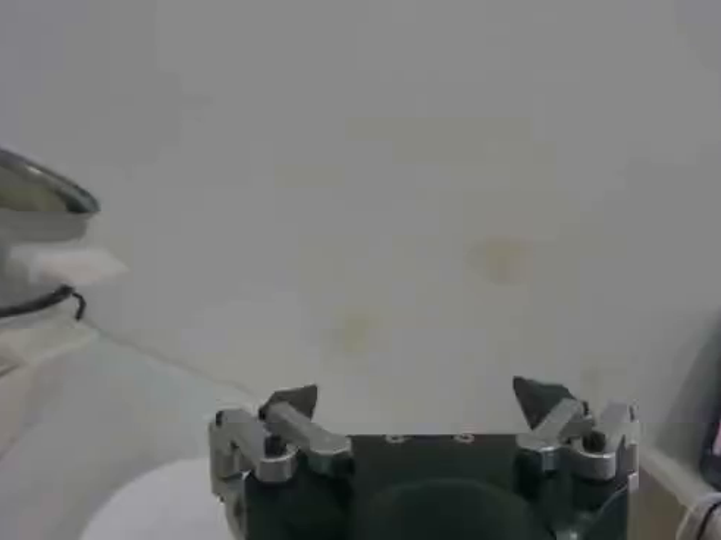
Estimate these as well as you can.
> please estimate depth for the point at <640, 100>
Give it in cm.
I'd say 64.0 cm.
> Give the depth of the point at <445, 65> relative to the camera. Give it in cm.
64.0 cm, roughly.
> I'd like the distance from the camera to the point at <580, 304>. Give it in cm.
68.3 cm, roughly.
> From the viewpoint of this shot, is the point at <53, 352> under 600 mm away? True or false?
True
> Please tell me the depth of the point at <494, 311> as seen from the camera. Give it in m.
0.685 m or so.
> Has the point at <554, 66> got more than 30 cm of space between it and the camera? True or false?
True
